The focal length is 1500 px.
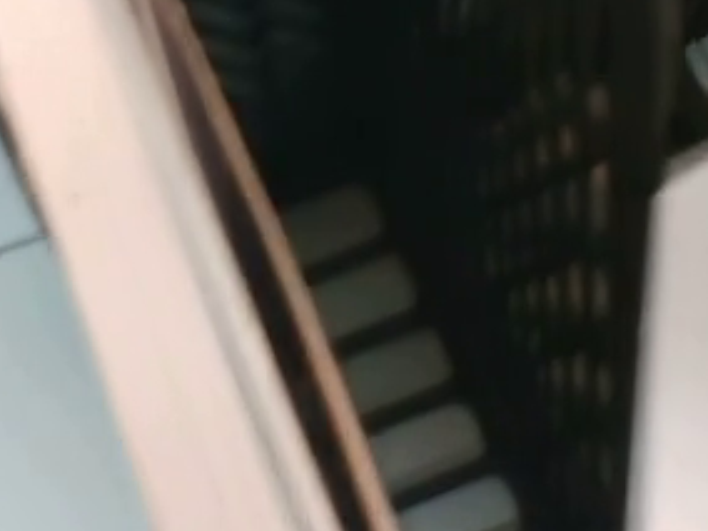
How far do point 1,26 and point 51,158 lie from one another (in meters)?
0.017

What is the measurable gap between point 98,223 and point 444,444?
281mm

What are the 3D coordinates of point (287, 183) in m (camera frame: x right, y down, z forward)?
(-0.020, -0.025, 0.451)

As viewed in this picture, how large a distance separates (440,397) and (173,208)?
0.281m

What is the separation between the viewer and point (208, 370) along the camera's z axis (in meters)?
0.159

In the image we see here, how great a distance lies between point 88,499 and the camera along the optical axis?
0.453 m

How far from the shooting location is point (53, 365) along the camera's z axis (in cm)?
46.7

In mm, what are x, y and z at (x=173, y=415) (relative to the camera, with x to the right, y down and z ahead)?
(-19, 16, 158)

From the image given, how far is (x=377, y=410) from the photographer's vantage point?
43.4 cm

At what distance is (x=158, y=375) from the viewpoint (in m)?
0.159

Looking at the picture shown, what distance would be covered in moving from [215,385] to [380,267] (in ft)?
0.954

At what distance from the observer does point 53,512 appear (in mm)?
452

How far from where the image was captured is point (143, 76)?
17.0 cm

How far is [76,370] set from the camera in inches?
18.37

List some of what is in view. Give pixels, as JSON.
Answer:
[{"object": "stand", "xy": [557, 93]}]
